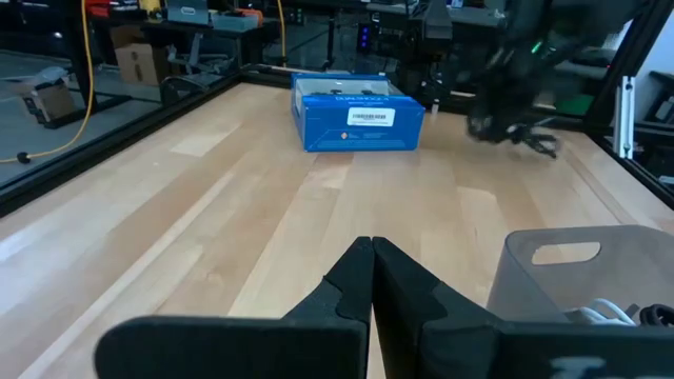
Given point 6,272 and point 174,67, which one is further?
point 174,67

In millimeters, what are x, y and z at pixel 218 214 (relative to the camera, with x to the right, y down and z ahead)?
(-124, 22, 347)

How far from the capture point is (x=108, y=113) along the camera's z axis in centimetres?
249.9

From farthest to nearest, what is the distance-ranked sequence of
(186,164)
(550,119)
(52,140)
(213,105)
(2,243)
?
(52,140)
(550,119)
(213,105)
(186,164)
(2,243)

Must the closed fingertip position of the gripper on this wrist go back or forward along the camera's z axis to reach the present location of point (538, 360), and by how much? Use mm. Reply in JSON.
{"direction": "back", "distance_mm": 74}

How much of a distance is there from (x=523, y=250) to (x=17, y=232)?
412mm

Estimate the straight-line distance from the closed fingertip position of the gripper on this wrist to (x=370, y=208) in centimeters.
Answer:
27.3

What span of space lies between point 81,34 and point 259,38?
1178mm

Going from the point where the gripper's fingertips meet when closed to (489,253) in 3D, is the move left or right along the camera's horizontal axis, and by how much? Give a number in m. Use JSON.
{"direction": "right", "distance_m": 0.138}

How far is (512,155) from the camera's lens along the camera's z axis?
55.0 centimetres

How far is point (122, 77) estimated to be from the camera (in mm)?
3144

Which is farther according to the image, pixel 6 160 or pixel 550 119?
pixel 6 160

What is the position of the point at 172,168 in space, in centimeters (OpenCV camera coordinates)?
(-20.4, -2.9, 41.3)

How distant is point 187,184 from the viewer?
387mm

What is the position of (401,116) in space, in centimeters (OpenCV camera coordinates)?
(8.8, -10.9, 48.5)

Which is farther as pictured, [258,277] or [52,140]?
[52,140]

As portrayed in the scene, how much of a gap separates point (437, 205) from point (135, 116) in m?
2.730

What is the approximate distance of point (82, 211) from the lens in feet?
1.079

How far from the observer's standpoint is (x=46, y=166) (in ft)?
1.182

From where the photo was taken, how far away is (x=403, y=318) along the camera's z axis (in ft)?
0.220

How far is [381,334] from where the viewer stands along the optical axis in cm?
8.9

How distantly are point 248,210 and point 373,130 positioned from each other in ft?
0.729

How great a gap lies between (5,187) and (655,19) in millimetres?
900

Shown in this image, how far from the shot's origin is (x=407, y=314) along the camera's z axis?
2.56 inches

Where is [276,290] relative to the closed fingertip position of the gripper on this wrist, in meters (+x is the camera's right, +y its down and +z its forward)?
(-0.061, 0.059, 0.163)

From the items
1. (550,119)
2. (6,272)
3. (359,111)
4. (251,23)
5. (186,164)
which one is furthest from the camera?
(251,23)

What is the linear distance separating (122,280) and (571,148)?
68.7 cm
